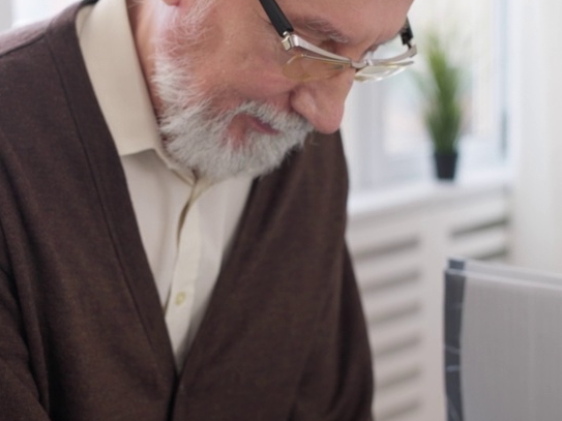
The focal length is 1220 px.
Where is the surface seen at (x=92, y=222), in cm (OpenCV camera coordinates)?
(-19, 1, 121)

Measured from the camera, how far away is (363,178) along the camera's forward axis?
3132 mm

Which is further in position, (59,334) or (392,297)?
(392,297)

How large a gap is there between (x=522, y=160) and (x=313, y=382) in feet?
6.46

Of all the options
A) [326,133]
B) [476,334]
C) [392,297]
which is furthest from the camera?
[392,297]

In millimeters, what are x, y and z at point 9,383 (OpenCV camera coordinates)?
(-243, 155, 1088)

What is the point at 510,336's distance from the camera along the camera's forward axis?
1155 mm

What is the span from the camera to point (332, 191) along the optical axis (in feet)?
4.88

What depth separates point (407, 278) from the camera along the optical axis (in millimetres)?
3031

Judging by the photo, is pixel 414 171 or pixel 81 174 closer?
pixel 81 174

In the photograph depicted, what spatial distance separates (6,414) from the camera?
1.09 metres

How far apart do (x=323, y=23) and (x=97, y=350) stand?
0.39 m

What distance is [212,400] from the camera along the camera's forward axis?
132cm

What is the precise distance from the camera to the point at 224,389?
133 centimetres

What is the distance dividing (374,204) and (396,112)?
0.47 meters

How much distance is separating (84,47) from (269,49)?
0.76 ft

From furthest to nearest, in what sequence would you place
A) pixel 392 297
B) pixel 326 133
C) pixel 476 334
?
pixel 392 297
pixel 326 133
pixel 476 334

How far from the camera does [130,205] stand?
4.06 feet

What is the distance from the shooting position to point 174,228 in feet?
4.37

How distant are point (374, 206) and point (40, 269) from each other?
177 cm

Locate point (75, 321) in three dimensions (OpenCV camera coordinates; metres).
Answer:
(-0.20, 0.11, 1.18)

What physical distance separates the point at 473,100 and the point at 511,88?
21cm
